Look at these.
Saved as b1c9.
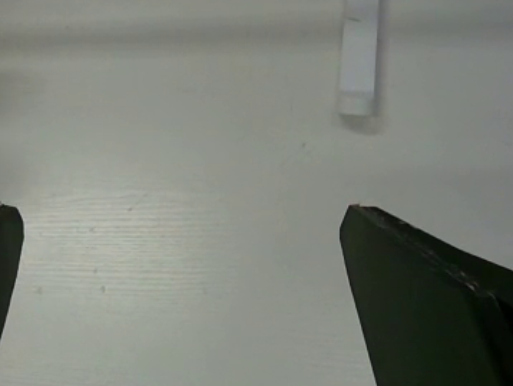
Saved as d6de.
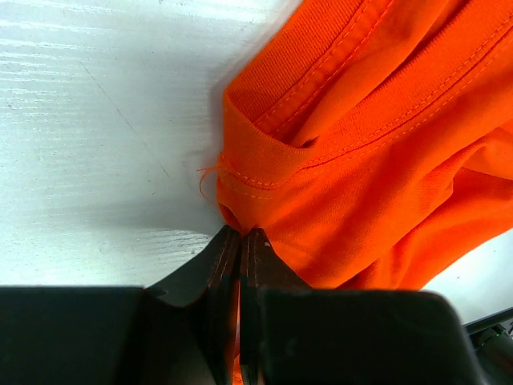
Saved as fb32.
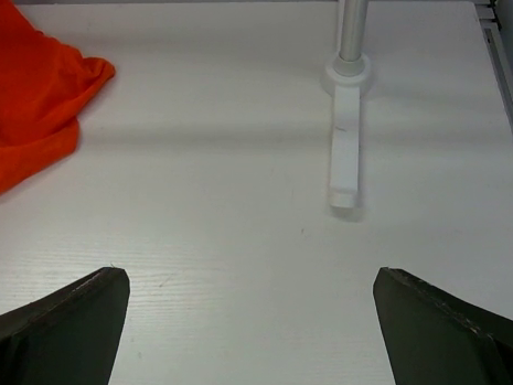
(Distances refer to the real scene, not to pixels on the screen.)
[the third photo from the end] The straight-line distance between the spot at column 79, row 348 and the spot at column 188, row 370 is 8.5 cm.
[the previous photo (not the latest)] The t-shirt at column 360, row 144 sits 14.2 cm from the camera.
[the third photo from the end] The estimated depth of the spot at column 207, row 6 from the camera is 54.0 cm.
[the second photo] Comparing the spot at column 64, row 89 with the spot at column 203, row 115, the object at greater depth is the spot at column 203, row 115.
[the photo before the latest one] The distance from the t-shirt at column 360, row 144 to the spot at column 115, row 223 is 11.1 cm.
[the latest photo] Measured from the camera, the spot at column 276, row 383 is 38.0 cm away.
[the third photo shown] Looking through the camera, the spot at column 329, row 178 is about 47.9 cm away.
